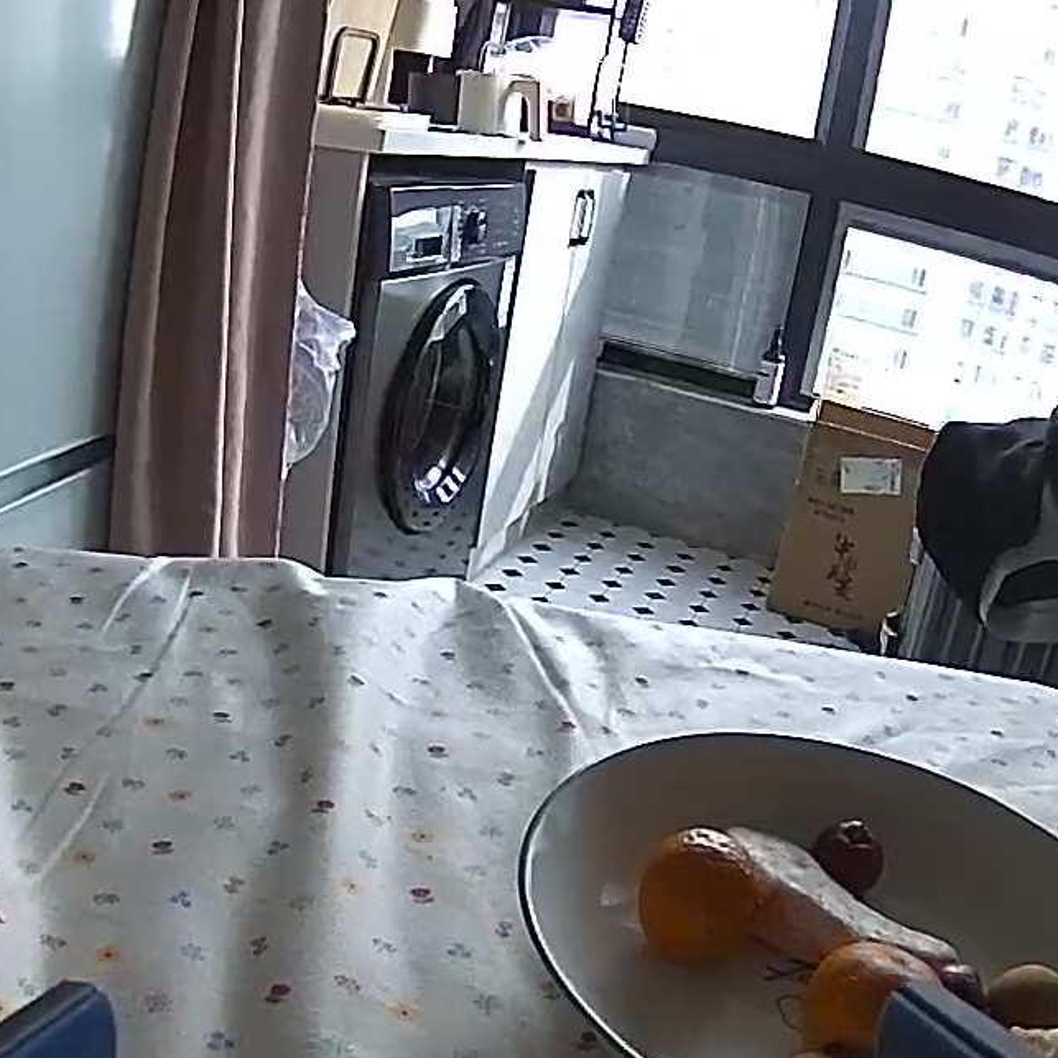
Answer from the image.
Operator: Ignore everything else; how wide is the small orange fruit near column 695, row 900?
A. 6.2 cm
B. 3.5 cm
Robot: B. 3.5 cm
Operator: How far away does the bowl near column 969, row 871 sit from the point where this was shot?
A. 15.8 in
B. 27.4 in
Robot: A. 15.8 in
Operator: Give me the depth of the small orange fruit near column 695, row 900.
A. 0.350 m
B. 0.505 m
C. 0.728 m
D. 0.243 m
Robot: A. 0.350 m
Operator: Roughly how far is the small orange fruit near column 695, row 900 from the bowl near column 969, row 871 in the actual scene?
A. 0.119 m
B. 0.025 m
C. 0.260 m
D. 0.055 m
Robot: A. 0.119 m
